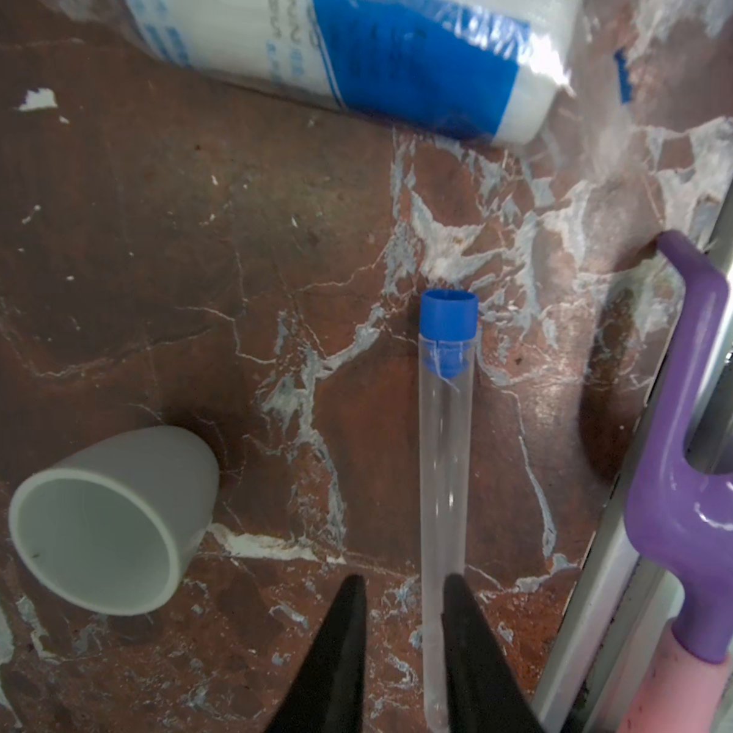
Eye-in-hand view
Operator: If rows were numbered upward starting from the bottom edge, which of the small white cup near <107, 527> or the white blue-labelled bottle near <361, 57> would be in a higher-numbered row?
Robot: The white blue-labelled bottle
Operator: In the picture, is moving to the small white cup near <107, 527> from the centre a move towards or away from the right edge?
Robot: Away from
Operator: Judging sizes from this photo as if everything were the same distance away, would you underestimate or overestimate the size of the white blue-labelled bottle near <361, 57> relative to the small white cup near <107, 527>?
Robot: Overestimate
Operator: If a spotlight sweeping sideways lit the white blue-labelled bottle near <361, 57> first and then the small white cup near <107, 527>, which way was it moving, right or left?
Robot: Left
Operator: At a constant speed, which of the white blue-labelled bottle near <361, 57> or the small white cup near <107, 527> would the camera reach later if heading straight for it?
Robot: The small white cup
